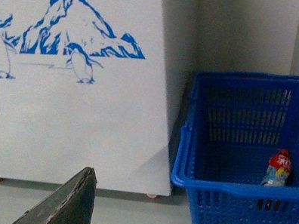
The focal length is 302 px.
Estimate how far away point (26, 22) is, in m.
0.550
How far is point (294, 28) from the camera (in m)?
0.931
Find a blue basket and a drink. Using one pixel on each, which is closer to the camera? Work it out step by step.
Blue basket: at (251, 210), depth ≈ 60.0 cm
Drink: at (278, 167), depth ≈ 80.6 cm
Compare the depths: 60.0 < 80.6
Answer: blue basket
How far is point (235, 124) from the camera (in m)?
0.930
